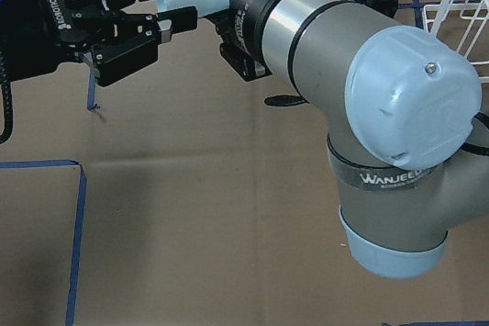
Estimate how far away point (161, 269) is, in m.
0.83
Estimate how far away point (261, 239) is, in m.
0.83
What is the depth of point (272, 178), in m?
0.87
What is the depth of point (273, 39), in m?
0.45
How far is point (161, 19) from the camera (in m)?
0.55
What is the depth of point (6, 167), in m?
0.90
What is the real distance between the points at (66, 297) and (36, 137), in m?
0.24
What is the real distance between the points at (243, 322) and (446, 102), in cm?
50.0
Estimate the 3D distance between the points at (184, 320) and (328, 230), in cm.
21.8
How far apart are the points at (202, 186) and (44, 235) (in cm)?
22.0
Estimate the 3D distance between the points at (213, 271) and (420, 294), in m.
0.26
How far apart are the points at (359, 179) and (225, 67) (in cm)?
55.5
